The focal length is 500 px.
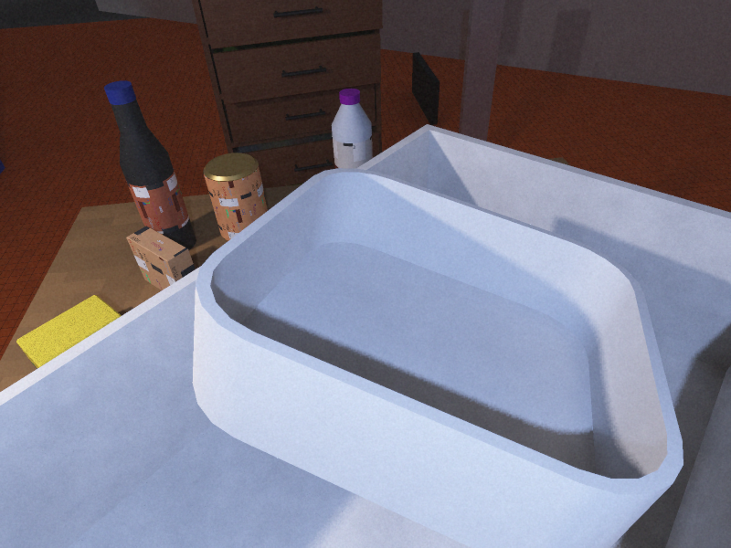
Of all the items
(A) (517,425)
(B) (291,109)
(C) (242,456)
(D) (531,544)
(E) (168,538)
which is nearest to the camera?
(D) (531,544)

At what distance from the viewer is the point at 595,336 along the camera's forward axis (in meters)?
0.41

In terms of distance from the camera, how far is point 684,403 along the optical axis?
1.607 ft

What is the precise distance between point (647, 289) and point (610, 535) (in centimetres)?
35.6

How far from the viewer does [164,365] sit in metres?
0.41

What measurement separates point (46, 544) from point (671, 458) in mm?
444

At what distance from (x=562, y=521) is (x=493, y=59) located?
180.9 centimetres

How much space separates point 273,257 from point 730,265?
41.4 cm

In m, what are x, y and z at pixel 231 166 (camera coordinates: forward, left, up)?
(0.668, 0.180, 0.145)

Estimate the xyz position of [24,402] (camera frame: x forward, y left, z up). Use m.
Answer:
(0.329, 0.226, -0.085)

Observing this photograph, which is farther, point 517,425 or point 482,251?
point 482,251

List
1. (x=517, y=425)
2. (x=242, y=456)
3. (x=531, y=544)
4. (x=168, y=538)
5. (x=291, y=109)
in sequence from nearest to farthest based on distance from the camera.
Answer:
(x=531, y=544), (x=517, y=425), (x=168, y=538), (x=242, y=456), (x=291, y=109)

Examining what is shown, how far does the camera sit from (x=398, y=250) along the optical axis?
1.541 ft

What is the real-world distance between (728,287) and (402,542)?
14.99 inches

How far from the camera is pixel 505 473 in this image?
22.5cm

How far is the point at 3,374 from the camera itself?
1.819ft

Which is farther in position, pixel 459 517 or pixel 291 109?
pixel 291 109

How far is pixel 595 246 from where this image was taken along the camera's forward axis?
1.759ft

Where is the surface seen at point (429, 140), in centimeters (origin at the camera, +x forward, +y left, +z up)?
(60.4, -7.7, 16.3)

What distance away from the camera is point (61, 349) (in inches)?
20.71

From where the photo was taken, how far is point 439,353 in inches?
14.74

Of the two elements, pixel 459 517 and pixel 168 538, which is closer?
pixel 459 517

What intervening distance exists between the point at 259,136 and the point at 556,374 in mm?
1430
